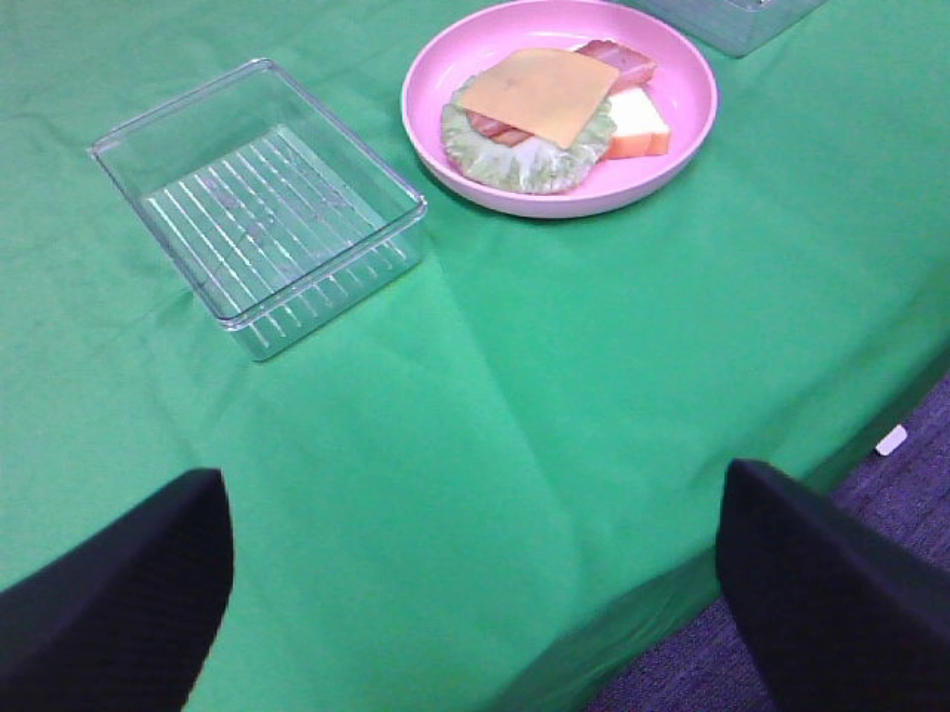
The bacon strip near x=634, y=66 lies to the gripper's right.
